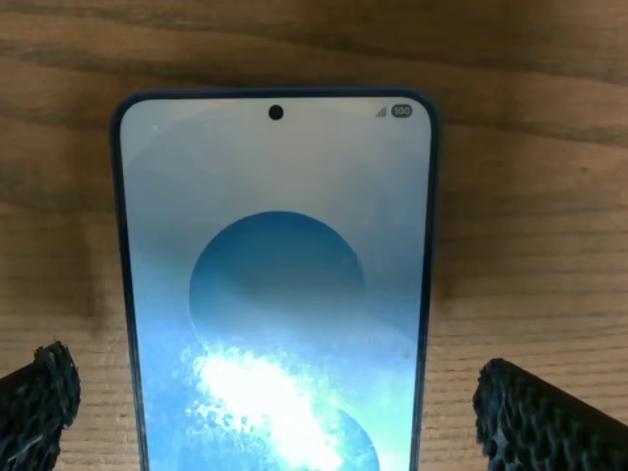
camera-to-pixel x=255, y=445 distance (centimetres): 11.1
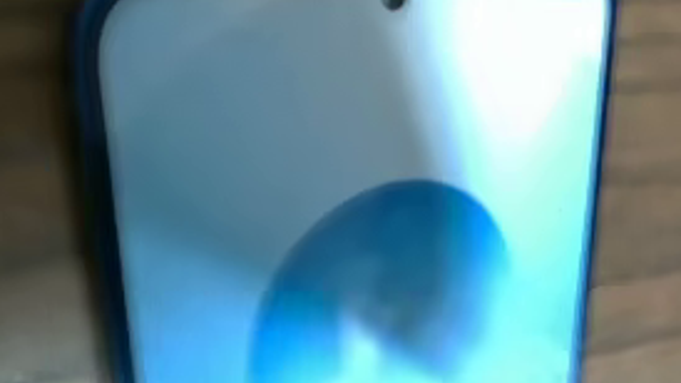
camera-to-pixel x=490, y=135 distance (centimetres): 10.8
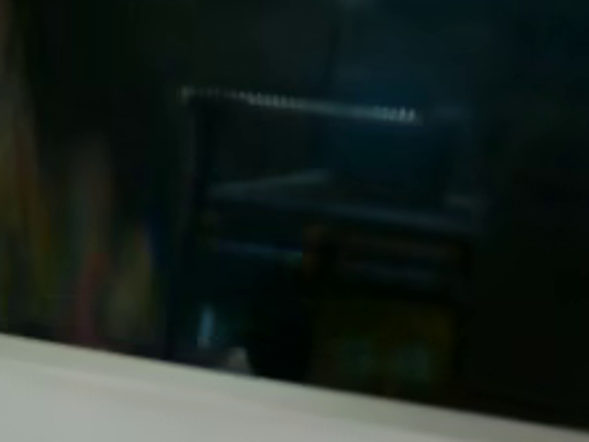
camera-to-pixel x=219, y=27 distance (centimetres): 72.9
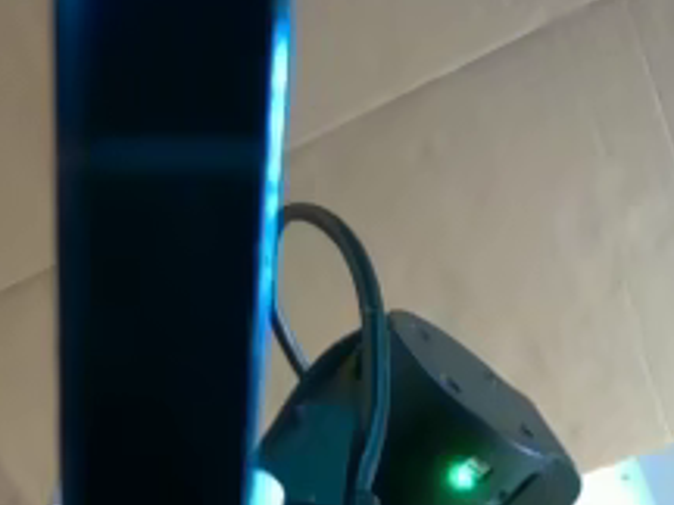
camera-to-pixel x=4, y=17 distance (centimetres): 82.1
